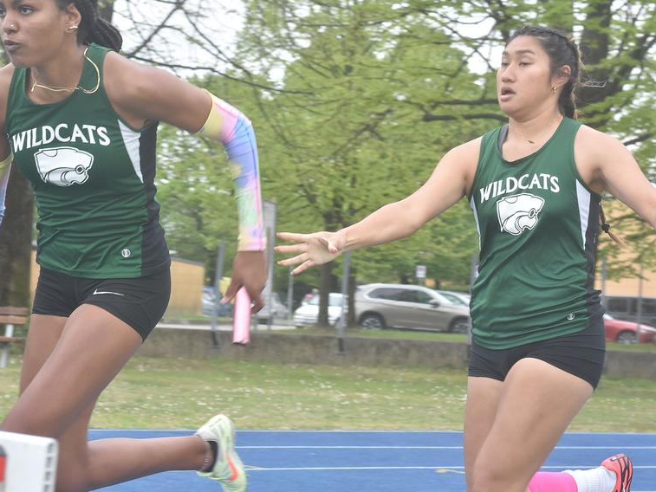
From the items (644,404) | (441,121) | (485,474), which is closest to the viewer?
(485,474)

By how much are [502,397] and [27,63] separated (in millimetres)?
2018

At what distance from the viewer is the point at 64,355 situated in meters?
3.63

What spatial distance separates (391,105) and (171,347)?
533cm

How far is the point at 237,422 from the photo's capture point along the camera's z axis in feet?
33.2

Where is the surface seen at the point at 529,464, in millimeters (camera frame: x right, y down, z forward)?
(686, 747, 3671)

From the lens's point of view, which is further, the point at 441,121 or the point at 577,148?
the point at 441,121

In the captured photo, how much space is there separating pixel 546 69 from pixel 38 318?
83.1 inches

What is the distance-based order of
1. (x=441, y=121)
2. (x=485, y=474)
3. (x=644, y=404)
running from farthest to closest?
(x=441, y=121) > (x=644, y=404) > (x=485, y=474)

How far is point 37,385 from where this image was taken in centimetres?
358

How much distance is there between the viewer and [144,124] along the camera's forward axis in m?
3.84

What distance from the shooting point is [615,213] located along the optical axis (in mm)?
26549

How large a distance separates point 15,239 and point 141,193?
1337cm

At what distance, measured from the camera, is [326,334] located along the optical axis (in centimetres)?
1830

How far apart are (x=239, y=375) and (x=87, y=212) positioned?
11787 millimetres

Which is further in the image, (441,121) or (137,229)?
(441,121)

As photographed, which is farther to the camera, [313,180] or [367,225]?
[313,180]

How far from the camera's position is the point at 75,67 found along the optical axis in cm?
378

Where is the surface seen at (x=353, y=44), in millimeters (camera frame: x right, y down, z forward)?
(417, -3341, 17816)

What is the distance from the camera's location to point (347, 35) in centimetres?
1775

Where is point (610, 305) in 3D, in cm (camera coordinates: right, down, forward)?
(925, 194, 3525)

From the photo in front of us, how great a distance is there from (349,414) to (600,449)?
2.81 meters

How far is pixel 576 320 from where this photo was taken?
382cm
